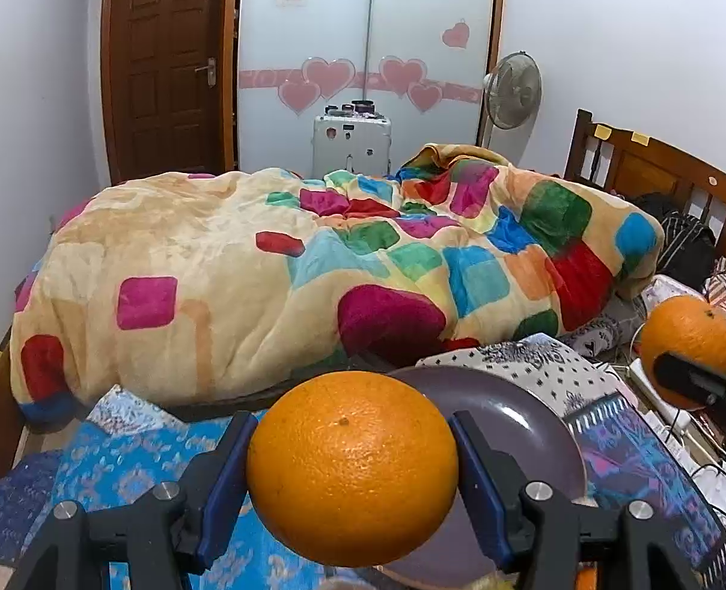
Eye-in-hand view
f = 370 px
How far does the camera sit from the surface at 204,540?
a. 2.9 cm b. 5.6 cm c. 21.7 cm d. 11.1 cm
b.
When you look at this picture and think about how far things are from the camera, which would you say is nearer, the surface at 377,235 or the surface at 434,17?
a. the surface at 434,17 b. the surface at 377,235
b.
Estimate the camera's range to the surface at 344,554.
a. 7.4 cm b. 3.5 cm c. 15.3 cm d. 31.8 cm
a.
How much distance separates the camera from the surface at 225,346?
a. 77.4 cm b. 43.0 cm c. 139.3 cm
b.
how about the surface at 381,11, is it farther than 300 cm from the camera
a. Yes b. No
b.
